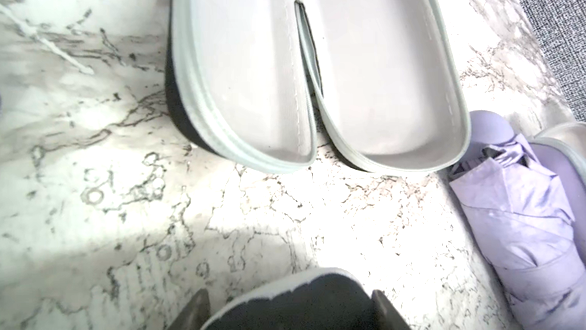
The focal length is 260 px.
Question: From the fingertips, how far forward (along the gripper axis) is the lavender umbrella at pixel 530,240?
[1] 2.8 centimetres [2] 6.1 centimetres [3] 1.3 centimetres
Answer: [2]

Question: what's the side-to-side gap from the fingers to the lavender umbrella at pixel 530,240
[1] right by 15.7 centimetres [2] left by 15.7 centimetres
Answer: [1]

